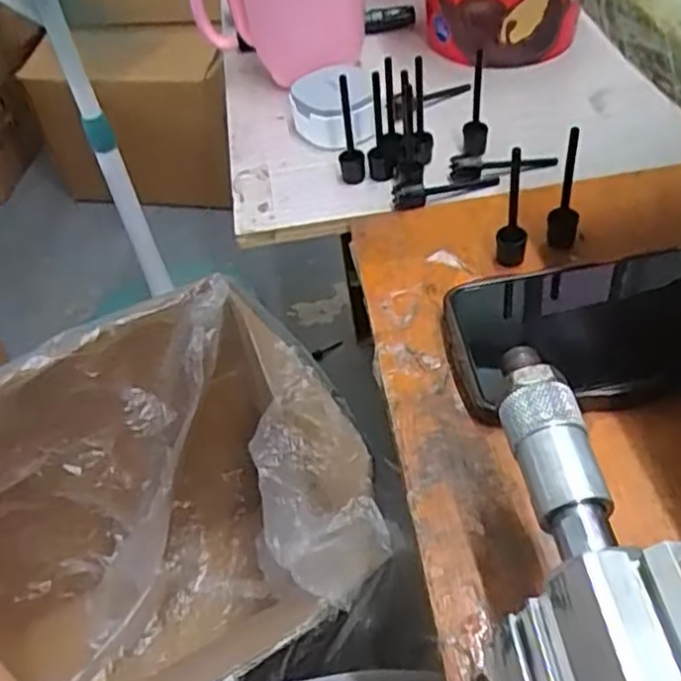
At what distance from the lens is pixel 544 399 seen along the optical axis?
0.218 metres

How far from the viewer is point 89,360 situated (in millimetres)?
755

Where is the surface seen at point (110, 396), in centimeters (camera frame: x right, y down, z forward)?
(-25.5, 6.3, 82.0)

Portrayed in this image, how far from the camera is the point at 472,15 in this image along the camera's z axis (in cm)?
48.4

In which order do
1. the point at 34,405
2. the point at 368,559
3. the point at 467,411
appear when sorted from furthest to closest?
the point at 34,405, the point at 368,559, the point at 467,411

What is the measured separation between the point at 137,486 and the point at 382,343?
620 mm

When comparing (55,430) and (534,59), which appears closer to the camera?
(534,59)

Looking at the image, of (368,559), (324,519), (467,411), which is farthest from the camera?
(324,519)

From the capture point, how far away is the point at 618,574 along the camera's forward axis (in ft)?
0.518

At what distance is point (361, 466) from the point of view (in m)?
0.624

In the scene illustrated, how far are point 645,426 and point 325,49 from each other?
1.428ft

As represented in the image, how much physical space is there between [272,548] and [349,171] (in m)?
0.354

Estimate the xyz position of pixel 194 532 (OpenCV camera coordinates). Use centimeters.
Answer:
(-19.3, 25.4, 96.8)

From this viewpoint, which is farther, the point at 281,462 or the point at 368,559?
the point at 281,462

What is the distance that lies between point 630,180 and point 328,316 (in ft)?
3.203

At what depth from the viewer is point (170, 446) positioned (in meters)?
0.821

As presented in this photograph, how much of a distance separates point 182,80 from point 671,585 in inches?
53.24

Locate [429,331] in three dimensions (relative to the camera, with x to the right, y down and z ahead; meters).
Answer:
(0.042, -0.004, 0.343)

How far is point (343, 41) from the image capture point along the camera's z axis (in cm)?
58.5

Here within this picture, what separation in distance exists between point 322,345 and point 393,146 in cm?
89.6

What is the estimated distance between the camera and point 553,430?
0.212 meters

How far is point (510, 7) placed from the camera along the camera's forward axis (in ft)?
1.543

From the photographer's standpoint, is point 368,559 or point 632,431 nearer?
point 632,431
